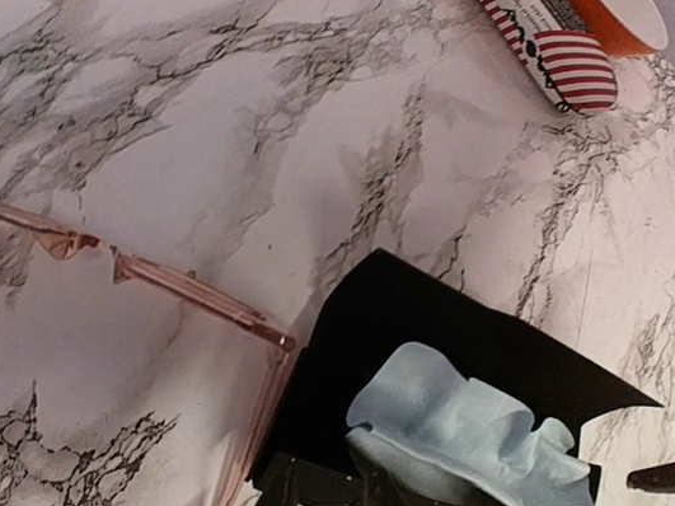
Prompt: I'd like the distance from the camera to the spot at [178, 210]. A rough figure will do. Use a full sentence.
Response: From the lens, the spot at [178, 210] is about 0.16 m away.

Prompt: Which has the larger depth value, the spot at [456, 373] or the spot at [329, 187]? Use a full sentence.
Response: Measured from the camera, the farther of the spot at [456, 373] and the spot at [329, 187] is the spot at [329, 187].

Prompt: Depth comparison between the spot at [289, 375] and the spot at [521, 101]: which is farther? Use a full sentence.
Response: Given the spot at [289, 375] and the spot at [521, 101], the farther one from the lens is the spot at [521, 101].

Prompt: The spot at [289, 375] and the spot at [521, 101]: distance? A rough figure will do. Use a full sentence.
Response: The distance of the spot at [289, 375] from the spot at [521, 101] is about 0.21 m.

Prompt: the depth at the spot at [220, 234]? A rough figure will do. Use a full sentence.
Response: Measured from the camera, the spot at [220, 234] is 0.17 m away.

